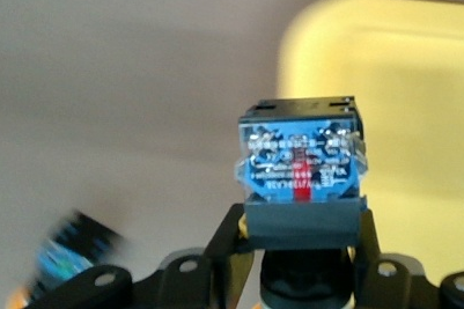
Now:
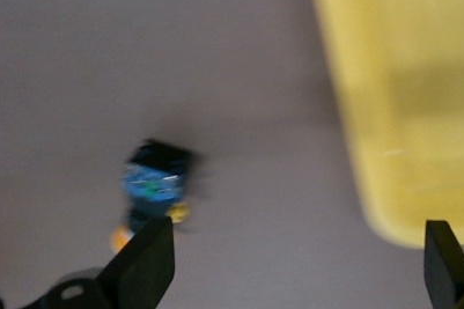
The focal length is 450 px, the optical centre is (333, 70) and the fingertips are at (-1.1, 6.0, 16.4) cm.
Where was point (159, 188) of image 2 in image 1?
[70, 267]
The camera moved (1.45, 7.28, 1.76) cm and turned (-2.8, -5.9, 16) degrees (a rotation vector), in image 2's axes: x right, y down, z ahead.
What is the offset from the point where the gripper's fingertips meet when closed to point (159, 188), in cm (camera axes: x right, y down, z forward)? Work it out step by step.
Same point in image 1: (70, 267)
Lens distortion: small
Corrected for the turn = (70, 267) rotated by (2.8, 5.9, -16) degrees = (189, 287)
Disparity in y = 287 - 188 = 99 px
Pixels from centre = 287 - 70 = 217 px
Depth = (focal length * move down - pixels from centre * move ahead) / disparity = (450 * 7.28 - 217 * 1.76) / 99 = (3276 - 381.92) / 99 = 2894.08 / 99 = 29.2 cm
Right of the camera ≈ -11.5 cm
Down from the camera ≈ 7.8 cm
From the fingertips = (right, down, depth) - fingertips = (-11.5, 7.8, 29.2) - (-1.1, 6.0, 16.4) = (-10.4, 1.8, 12.8) cm
Between the fingers? no
